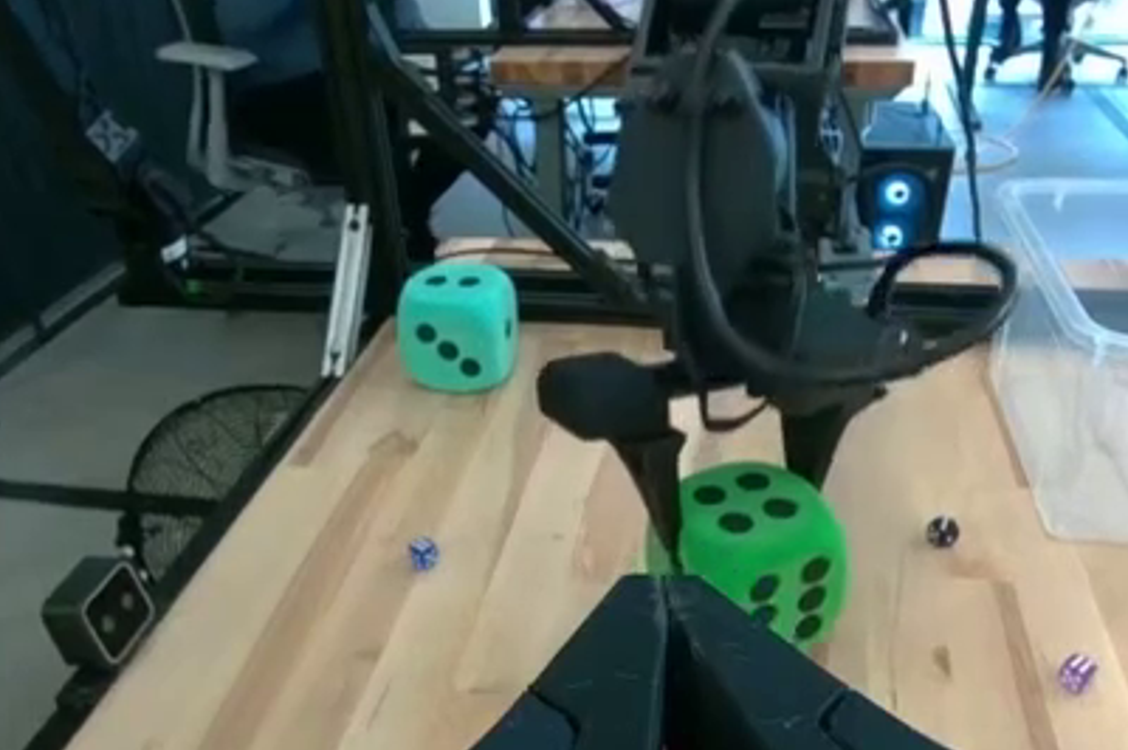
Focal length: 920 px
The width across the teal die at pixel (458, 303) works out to 0.09 metres.
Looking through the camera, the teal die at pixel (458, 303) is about 0.70 metres away.
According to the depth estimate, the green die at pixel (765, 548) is 0.42 metres from the camera.
